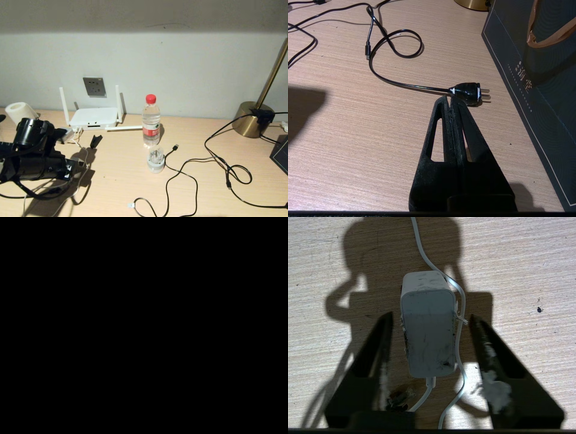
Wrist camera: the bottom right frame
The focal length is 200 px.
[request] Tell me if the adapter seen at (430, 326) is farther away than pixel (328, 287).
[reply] No.
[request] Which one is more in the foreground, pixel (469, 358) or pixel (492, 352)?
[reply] Pixel (492, 352).
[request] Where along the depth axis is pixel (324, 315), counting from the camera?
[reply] About 15.1 centimeters.
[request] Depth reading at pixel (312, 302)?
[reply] About 14.9 centimeters.
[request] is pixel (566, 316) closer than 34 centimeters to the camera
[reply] Yes.
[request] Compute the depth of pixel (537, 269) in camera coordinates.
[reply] About 16.5 centimeters.
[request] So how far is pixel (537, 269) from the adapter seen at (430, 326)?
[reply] About 11.2 centimeters.
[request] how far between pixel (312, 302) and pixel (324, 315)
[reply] About 1.4 centimeters.
